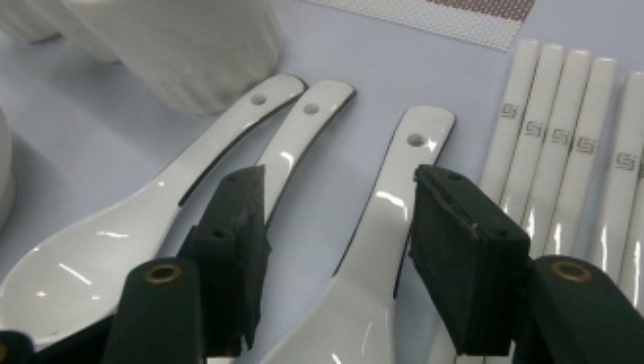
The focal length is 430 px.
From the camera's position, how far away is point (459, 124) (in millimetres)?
149

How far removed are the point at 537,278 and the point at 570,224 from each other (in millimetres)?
65

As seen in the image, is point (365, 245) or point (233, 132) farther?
point (233, 132)

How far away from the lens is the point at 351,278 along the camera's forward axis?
5.17 inches

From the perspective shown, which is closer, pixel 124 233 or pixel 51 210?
pixel 124 233

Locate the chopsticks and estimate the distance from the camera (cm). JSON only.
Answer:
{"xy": [572, 147], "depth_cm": 13.1}

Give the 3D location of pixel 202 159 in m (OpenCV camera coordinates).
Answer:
(-0.044, -0.008, 0.155)

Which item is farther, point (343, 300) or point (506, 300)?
point (343, 300)

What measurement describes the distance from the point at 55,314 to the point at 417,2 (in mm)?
179

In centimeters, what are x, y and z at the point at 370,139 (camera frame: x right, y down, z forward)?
(1.7, -1.5, 15.5)

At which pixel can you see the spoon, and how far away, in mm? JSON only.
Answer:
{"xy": [357, 276], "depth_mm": 131}

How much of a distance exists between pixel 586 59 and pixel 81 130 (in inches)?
8.17

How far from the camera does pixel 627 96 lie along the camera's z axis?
133 mm

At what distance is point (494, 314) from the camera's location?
7.4cm

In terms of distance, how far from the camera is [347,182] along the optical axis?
0.493 ft

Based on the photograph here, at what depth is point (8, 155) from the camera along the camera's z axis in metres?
0.17

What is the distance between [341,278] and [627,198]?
8.4cm

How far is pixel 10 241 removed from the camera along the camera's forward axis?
0.18m

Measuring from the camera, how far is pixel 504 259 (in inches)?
2.81
